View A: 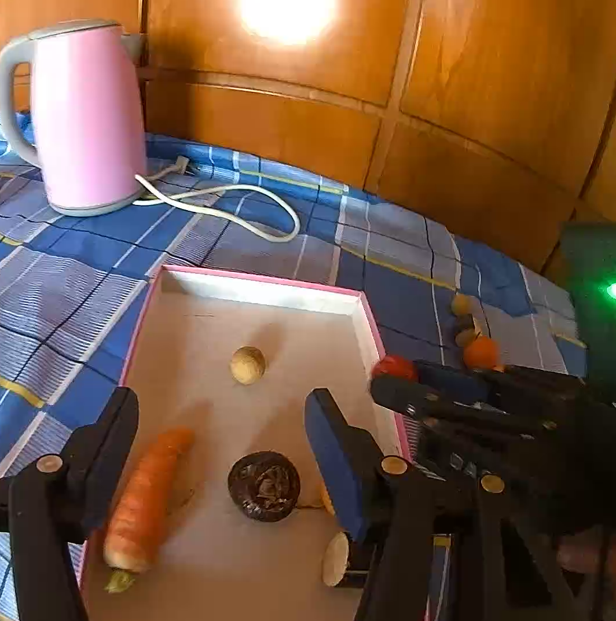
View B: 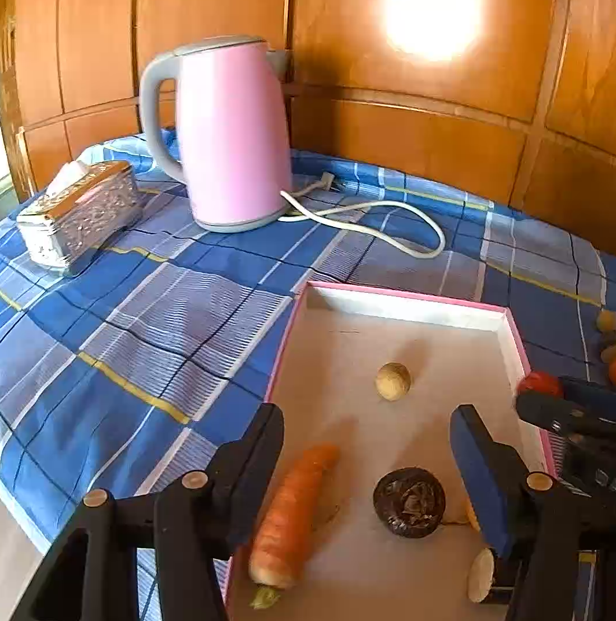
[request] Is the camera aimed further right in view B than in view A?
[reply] no
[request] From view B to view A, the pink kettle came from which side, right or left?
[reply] right
